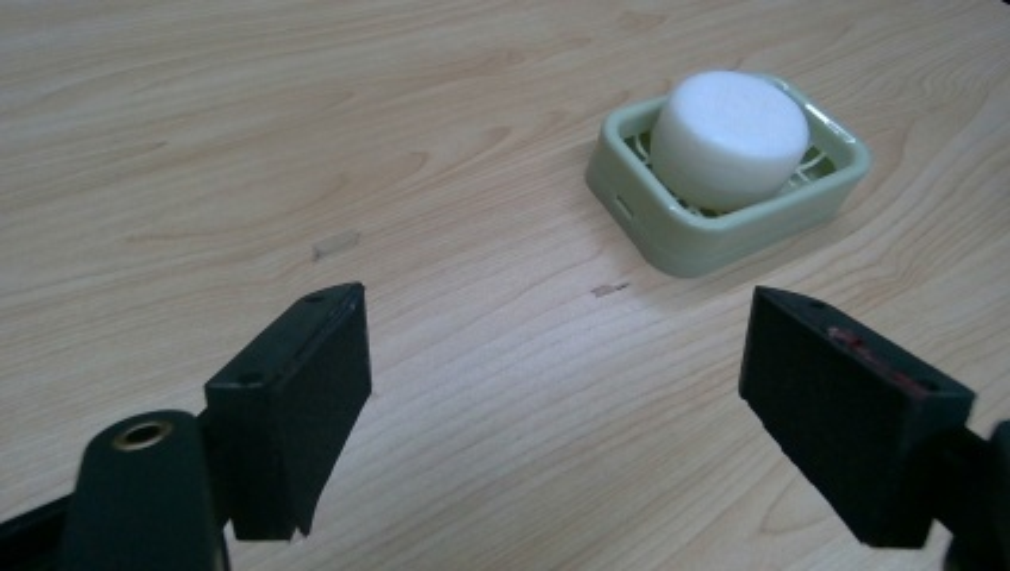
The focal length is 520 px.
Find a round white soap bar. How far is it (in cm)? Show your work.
Position in the image: (730, 136)
Opposite edges: (668, 103), (785, 181)
Size in pixels = sqrt((785 - 668)^2 + (181 - 103)^2) = 141 px
True size: about 6.1 cm
Depth = focal length * true size / size in pixels = 520 * 6.1 / 141 = 22.5 cm
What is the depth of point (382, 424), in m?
0.191
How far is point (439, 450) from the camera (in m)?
0.188
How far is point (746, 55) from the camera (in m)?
0.351
